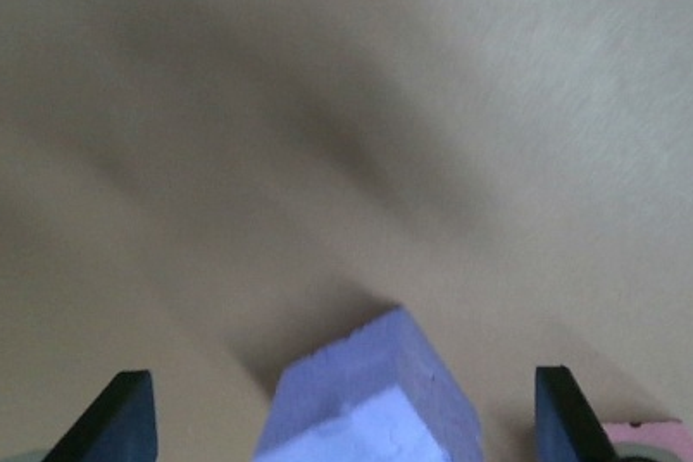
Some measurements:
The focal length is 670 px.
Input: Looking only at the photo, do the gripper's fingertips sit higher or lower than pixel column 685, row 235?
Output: lower
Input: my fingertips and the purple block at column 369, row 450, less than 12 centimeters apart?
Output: yes
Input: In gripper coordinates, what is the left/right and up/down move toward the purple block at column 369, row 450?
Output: right: 0.5 centimeters, down: 4.5 centimeters
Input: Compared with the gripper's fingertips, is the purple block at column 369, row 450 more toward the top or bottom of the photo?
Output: bottom
